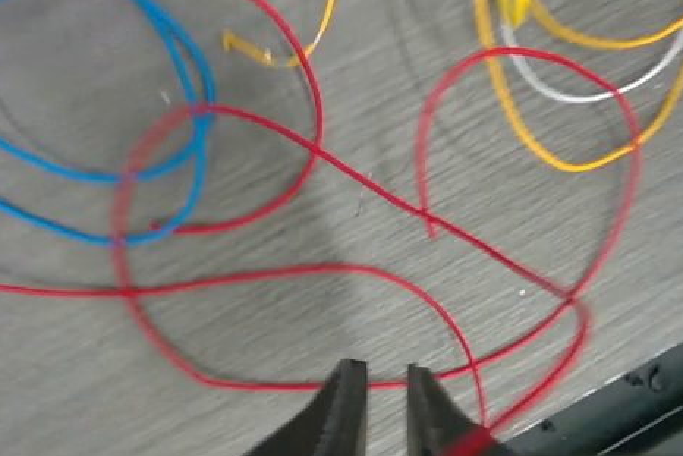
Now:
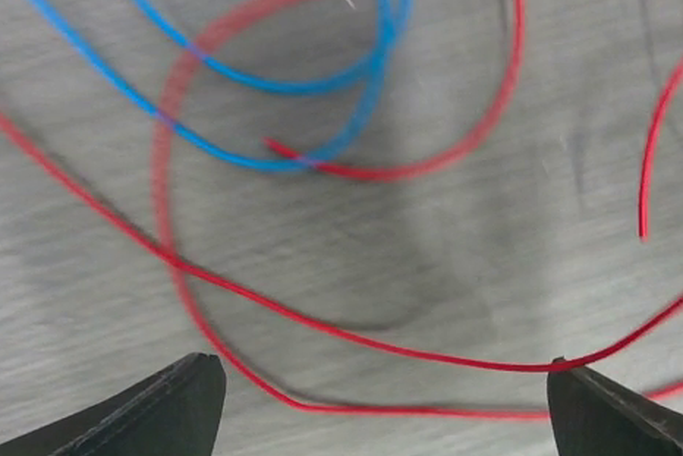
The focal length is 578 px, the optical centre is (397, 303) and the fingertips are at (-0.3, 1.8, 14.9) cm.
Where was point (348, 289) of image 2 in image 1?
[222, 324]
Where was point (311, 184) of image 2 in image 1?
[170, 246]
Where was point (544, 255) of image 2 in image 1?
[377, 266]
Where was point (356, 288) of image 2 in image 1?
[230, 323]
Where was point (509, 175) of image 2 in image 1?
[333, 209]
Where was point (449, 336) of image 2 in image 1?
[315, 346]
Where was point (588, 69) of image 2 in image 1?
[378, 117]
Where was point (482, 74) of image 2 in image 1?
[292, 135]
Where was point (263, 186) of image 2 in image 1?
[134, 256]
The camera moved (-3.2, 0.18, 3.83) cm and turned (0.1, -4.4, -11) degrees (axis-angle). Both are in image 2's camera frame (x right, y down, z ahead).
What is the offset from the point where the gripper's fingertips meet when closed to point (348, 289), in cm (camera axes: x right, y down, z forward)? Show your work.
Same point in image 1: (222, 324)
Lens distortion: small
With the camera's turn undone = (222, 324) rotated by (-0.1, 4.4, 11) degrees = (268, 296)
Parallax in x = 268 - 348 = -80 px
Pixels from centre = 268 - 397 = -129 px
Depth = (focal length × move right - pixels from centre × move ahead) / parallax = (578 × (-3.2) - (-129) × 3.83) / (-80) = (-1849.6 - (-494.07)) / (-80) = -1355.53 / (-80) = 16.9 cm
Right of the camera = (x - centre x) × depth / focal length = (348 - 397) × 16.9 / 578 = -1.4 cm
Down from the camera = (y - centre y) × depth / focal length = (289 - 303) × 16.9 / 578 = -0.4 cm
From the fingertips = (right, down, depth) - fingertips = (-1.4, -0.4, 16.9) - (-0.3, 1.8, 14.9) = (-1.1, -2.2, 2.0) cm
Between the fingers? no
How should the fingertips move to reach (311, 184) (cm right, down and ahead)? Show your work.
Same point in image 1: (170, 246)
Lens distortion: small
With the camera's turn undone = (170, 246) rotated by (-0.1, 4.4, 11) degrees = (234, 211)
Parallax in x = 234 - 311 = -77 px
Pixels from centre = 234 - 397 = -163 px
Depth = (focal length × move right - pixels from centre × move ahead) / parallax = (578 × (-3.2) - (-163) × 3.83) / (-77) = (-1849.6 - (-624.29)) / (-77) = -1225.31 / (-77) = 15.9 cm
Right of the camera = (x - centre x) × depth / focal length = (311 - 397) × 15.9 / 578 = -2.4 cm
Down from the camera = (y - centre y) × depth / focal length = (184 - 303) × 15.9 / 578 = -3.3 cm
From the fingertips = (right, down, depth) - fingertips = (-2.4, -3.3, 15.9) - (-0.3, 1.8, 14.9) = (-2.1, -5.1, 1.0) cm
Between the fingers? no
